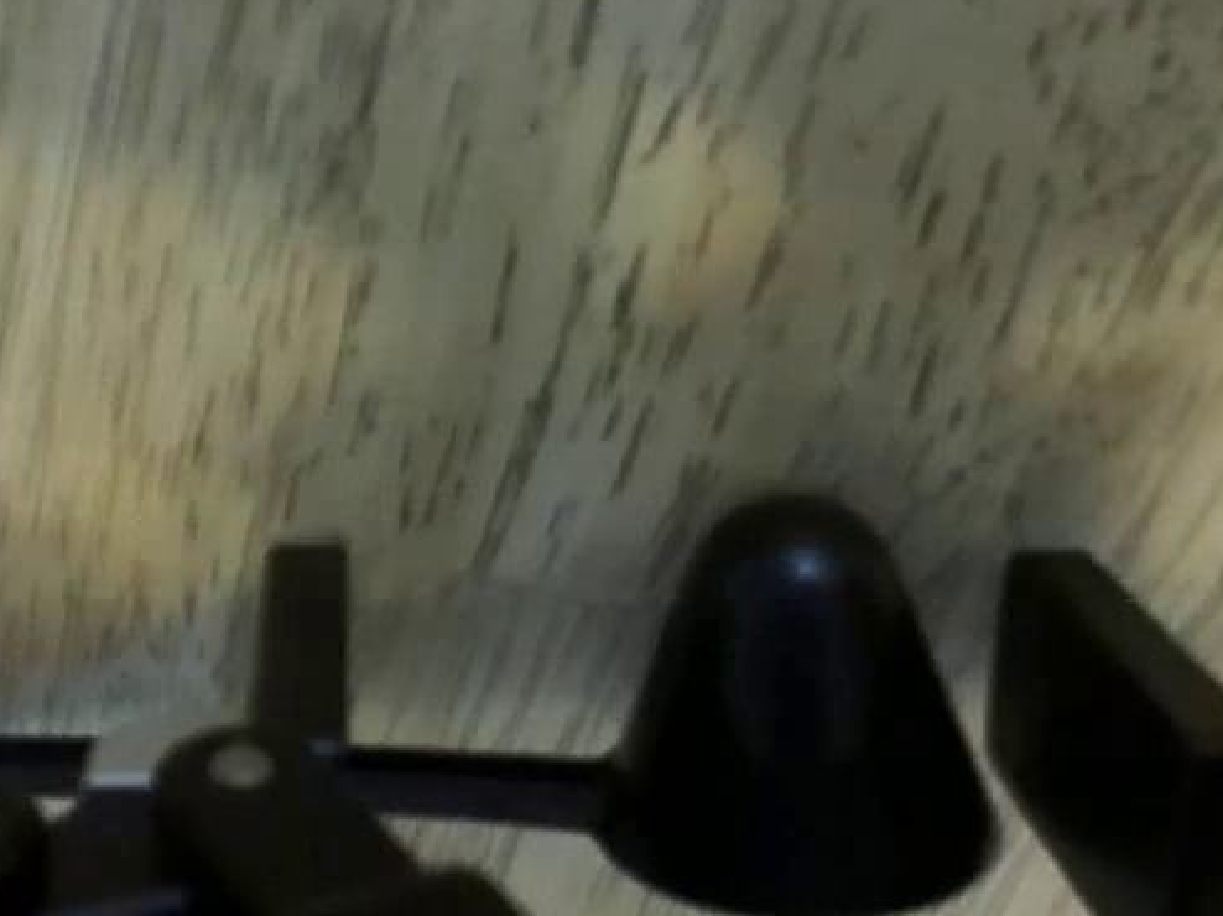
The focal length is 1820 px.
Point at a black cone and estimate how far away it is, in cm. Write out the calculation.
Position in the image: (795, 800)
Endpoints: (653, 658), (984, 792)
Size in pixels = sqrt((984 - 653)**2 + (792 - 658)**2) = 357 px
Physical size ~ 3.2 cm
Distance = focal length * physical size / size in pixels = 1820 * 3.2 / 357 = 16.3 cm
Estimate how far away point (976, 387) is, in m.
0.154
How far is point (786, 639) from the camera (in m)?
0.157
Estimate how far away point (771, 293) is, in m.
0.149
